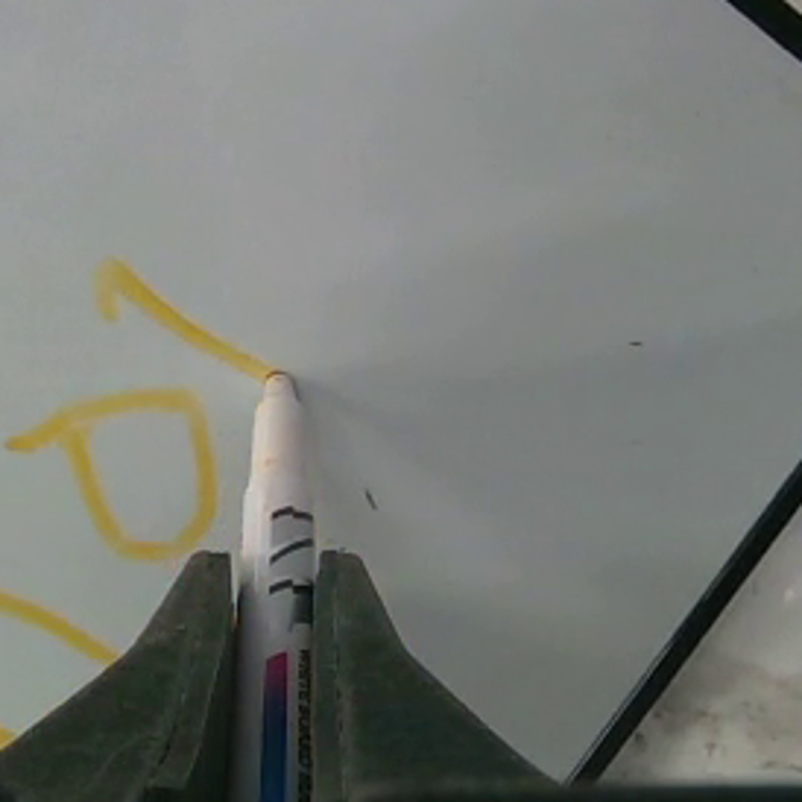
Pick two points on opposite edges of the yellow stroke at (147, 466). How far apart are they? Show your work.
Real span ~ 2.9 cm
Endpoints: (80, 401), (208, 526)
Apparent span = sqrt((208 - 80)**2 + (526 - 401)**2) = 179 px
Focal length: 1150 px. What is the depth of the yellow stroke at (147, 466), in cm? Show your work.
Distance = focal length * real span / apparent span = 1150 * 2.9 / 179 = 18.6 cm
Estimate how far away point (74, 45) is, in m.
0.160
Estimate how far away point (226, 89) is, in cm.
16.5
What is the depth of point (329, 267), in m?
0.177
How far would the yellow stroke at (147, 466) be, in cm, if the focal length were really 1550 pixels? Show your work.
Distance = focal length * real span / apparent span = 1550 * 2.9 / 179 = 25.1 cm
